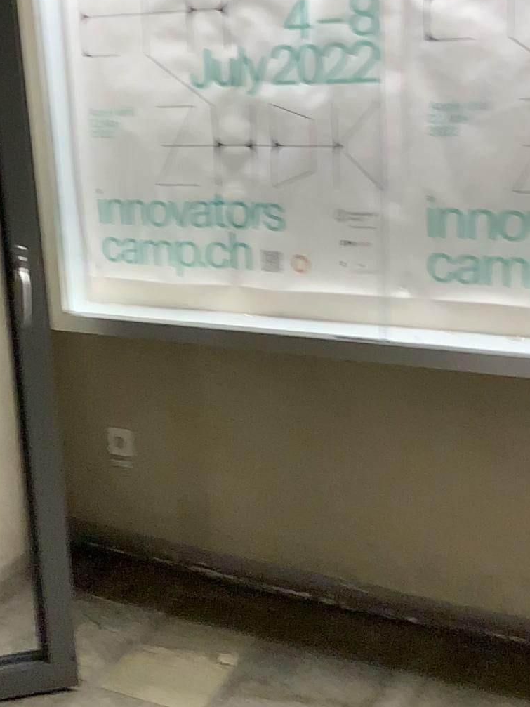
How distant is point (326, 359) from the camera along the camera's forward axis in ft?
9.41

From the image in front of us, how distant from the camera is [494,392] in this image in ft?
8.94

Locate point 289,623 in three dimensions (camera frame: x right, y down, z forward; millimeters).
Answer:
(60, 694, 2992)

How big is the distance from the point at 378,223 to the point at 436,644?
1047 millimetres

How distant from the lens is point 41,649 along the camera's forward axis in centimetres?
270

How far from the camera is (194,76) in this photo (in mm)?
2782

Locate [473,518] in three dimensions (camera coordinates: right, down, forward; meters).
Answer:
(0.51, 0.40, 2.84)

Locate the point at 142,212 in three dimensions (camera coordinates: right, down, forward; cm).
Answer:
(-33, -37, 296)

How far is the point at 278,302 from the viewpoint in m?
2.86

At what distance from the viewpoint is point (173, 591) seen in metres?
3.16

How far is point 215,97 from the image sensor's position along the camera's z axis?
2.77 m

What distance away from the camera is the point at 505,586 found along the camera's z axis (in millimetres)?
2856

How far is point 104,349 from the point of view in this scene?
126 inches
